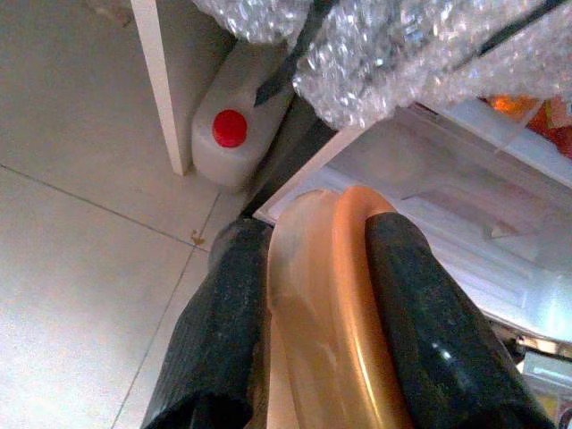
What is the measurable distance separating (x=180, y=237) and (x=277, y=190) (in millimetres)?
267

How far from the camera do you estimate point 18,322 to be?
1.840 feet

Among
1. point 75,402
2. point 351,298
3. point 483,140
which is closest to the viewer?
point 351,298

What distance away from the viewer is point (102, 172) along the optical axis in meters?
0.625

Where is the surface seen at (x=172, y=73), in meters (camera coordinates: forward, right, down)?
(0.297, -0.096, -0.115)

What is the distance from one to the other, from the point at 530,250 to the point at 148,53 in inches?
26.12

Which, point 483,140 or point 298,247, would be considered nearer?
point 298,247

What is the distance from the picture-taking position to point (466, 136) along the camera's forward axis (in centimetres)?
37.7

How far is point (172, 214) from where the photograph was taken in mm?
641

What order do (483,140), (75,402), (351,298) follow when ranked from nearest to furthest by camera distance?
(351,298)
(483,140)
(75,402)

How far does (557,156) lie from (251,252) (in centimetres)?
40.8

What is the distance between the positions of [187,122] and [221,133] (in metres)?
0.061

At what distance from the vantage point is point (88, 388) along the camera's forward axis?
56.8cm

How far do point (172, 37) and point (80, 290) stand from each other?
1.601 feet

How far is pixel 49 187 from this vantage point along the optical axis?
60.3 centimetres

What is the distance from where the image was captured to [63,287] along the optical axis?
584mm

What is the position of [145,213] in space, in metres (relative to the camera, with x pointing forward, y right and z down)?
(0.631, -0.249, -0.002)

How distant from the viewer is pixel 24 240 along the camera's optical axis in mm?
582

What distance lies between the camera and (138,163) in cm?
63.9

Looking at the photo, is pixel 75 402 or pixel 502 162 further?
pixel 75 402

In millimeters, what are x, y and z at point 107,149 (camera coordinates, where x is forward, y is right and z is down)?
(631, -315, -113)

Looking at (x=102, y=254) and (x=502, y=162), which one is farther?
(x=102, y=254)

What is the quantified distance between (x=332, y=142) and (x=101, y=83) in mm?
558
